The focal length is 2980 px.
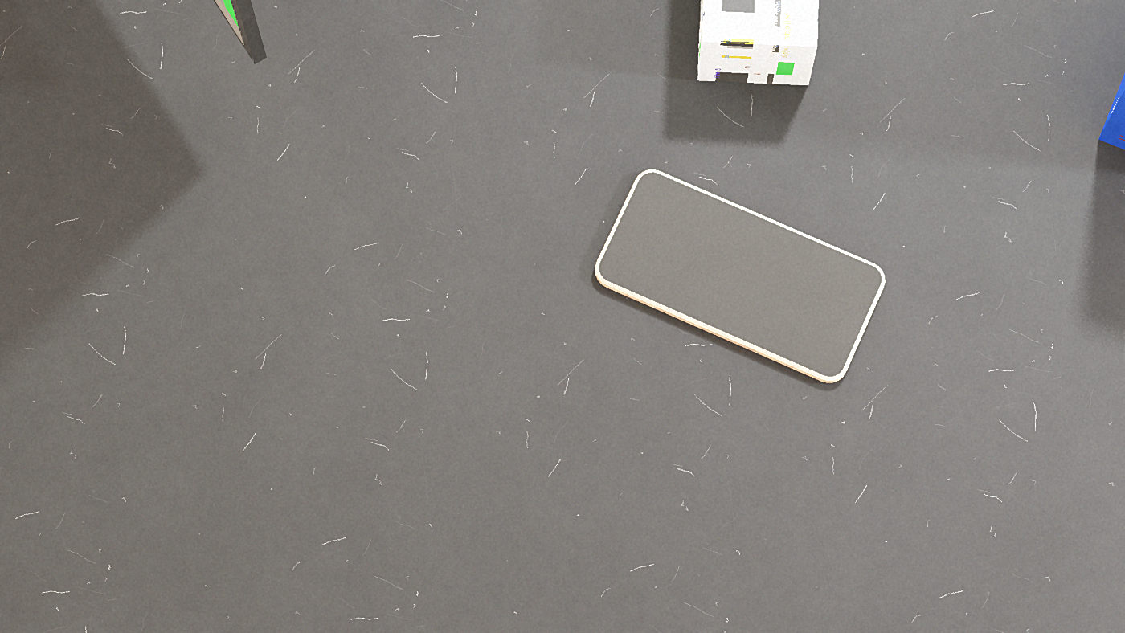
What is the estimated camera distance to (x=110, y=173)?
1778 mm

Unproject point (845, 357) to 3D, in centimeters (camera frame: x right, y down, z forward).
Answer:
(16.5, 2.4, 173.8)

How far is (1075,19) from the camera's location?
1802mm

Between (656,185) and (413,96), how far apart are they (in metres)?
0.156

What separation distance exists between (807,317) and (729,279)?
5.1 cm

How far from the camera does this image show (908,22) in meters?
1.801

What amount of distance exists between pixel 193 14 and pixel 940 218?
466 mm

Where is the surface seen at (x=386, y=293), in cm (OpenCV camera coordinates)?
(-10.4, -1.3, 175.7)

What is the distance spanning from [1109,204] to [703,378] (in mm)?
265

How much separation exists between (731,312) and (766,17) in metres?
0.173

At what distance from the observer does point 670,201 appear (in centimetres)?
176.3

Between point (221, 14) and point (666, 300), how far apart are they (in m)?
0.324

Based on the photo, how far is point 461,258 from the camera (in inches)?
69.41

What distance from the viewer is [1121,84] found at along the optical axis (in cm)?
177.2

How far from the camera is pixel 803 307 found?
68.74 inches

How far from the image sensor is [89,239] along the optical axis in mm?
1767

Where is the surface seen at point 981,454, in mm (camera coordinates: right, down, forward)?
(243, 80, 1731)

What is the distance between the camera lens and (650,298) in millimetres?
1748
